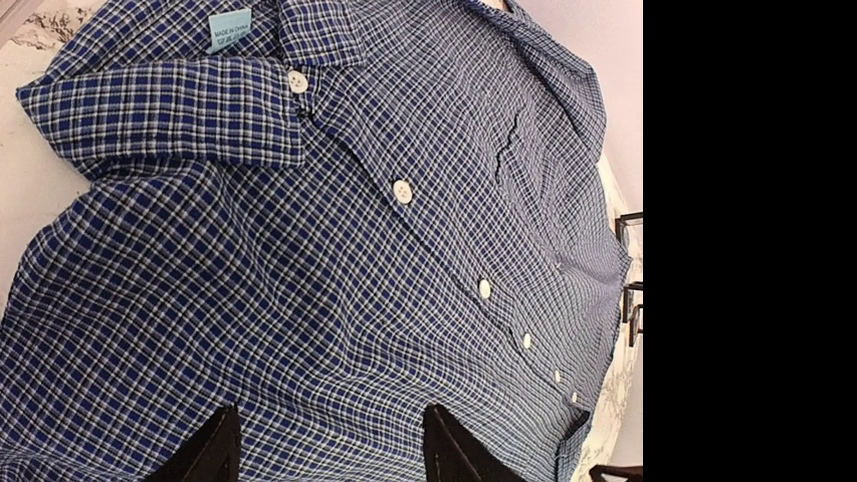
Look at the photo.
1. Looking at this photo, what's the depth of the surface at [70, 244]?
approximately 9.5 cm
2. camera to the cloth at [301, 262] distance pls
approximately 15.5 cm
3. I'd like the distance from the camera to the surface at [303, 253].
approximately 15.6 cm
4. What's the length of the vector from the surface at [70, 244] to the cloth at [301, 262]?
approximately 9.8 cm
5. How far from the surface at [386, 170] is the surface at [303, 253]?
approximately 7.0 cm
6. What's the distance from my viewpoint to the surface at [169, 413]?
approximately 12.0 cm
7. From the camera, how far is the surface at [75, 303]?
approximately 10.4 cm
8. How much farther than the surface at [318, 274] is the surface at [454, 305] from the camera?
approximately 4.6 cm
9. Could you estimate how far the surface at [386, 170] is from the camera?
approximately 18.5 cm
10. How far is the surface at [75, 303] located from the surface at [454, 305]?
approximately 20.4 cm
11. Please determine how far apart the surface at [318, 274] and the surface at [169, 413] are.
approximately 9.2 cm
